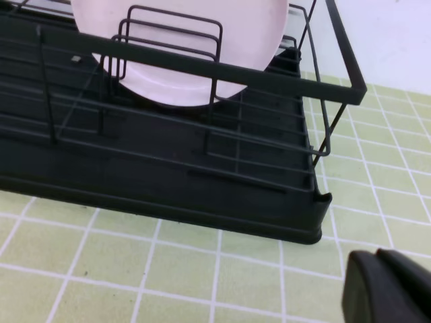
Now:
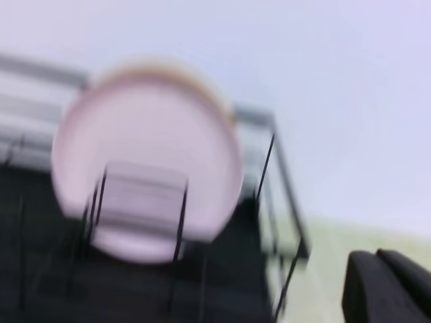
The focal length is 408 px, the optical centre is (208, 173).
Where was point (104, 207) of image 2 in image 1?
hidden
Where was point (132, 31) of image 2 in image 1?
out of view
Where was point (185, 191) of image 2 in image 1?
[219, 40]
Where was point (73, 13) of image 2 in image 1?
out of view
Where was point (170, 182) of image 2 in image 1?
[203, 28]
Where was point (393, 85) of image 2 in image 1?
out of view
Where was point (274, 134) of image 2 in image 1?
out of view
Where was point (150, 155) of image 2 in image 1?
out of view
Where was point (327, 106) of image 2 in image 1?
out of view
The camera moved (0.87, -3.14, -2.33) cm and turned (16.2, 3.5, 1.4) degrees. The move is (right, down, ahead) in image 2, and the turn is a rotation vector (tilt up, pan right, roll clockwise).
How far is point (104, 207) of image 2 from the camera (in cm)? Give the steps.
In image 1: hidden, so can't triangulate
Estimated depth ≈ 41.9 cm
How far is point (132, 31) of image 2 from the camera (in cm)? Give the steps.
In image 1: out of view, so can't triangulate
Estimated depth ≈ 51.1 cm
